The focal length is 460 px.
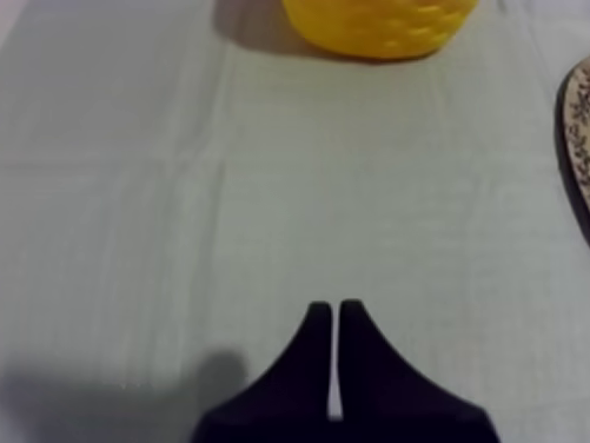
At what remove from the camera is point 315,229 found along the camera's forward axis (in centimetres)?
28.8

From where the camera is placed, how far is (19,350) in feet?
0.828

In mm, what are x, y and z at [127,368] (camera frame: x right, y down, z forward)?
(-101, 87, 249)

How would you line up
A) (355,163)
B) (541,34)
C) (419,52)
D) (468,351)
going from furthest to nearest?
(541,34), (419,52), (355,163), (468,351)

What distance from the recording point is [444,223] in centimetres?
28.8

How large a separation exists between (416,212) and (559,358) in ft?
0.449

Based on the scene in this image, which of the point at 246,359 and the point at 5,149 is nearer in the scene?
the point at 246,359

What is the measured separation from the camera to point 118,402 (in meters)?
0.240

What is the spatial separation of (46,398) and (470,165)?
0.327 m

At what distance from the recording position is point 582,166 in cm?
29.5

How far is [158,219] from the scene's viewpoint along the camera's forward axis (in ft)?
0.959

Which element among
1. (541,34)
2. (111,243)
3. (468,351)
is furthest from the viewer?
(541,34)

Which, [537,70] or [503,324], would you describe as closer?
[503,324]

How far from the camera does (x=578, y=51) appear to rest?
36.9 cm

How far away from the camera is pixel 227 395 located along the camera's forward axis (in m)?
0.242

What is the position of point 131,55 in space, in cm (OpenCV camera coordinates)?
(-14.5, -14.4, 36.3)

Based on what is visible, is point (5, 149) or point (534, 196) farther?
point (5, 149)

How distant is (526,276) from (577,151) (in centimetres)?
11.7

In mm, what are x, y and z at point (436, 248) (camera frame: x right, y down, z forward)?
(90, 17, 281)

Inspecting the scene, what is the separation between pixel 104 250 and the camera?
11.15 inches

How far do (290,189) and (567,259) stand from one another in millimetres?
199

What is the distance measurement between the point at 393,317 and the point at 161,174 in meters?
0.182

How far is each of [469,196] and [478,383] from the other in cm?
12.7
